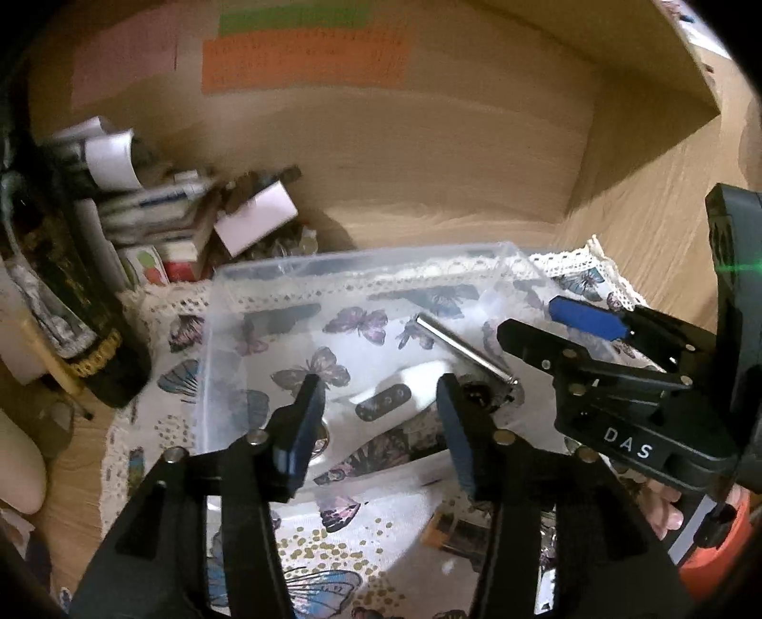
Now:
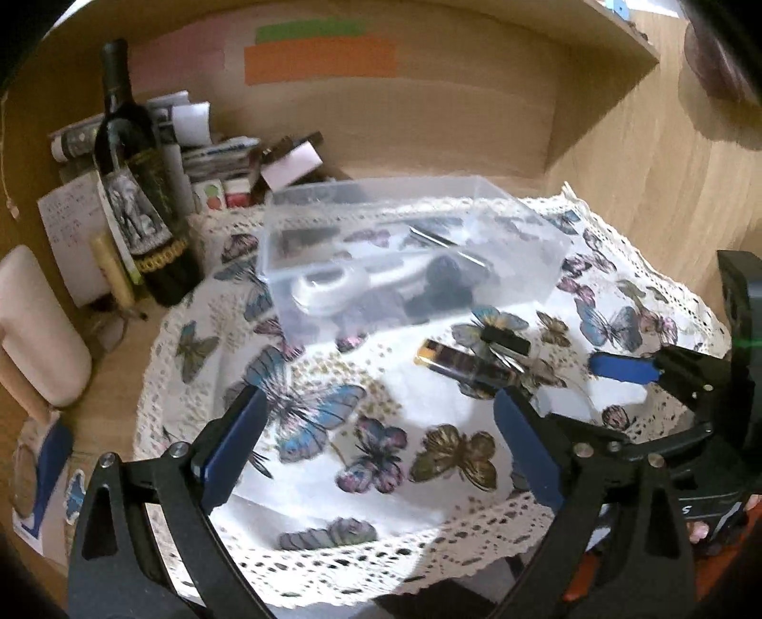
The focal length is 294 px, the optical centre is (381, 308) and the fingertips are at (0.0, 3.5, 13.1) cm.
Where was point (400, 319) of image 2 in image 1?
[402, 478]
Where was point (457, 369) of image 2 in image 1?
[474, 547]
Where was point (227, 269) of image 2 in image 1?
[174, 374]
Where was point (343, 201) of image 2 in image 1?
[325, 271]
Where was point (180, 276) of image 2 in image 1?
[118, 374]
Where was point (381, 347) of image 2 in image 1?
[379, 523]
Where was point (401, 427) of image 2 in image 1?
[405, 616]
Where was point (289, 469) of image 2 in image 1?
out of view
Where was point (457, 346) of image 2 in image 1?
[475, 514]
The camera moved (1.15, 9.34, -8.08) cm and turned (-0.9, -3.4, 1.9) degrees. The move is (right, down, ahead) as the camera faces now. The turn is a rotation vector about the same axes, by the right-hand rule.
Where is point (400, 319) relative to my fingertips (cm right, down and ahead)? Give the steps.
Same point in image 1: (402, 478)
Lens distortion: too large to triangulate
Depth ≈ 22.9 cm
Right of the camera = (x - centre x) * depth / focal length = (400 - 381) * 22.9 / 294 = 1.5 cm
Down from the camera = (y - centre y) * depth / focal length = (319 - 308) * 22.9 / 294 = 0.9 cm
Offset = (right, down, depth) - fingertips = (1.5, 0.9, 22.9) - (0.0, 3.5, 13.1) = (1.5, -2.6, 9.8) cm
If I closed now, would that point be between the fingertips? no
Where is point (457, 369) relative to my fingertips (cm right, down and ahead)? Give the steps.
Same point in image 1: (474, 547)
Lens distortion: too large to triangulate
Depth ≈ 19.8 cm
Right of the camera ≈ 5.3 cm
Down from the camera ≈ 4.3 cm
Offset = (right, down, depth) - fingertips = (5.3, 4.3, 19.8) - (0.0, 3.5, 13.1) = (5.3, 0.8, 6.7) cm
If I closed now, would that point be between the fingertips? no
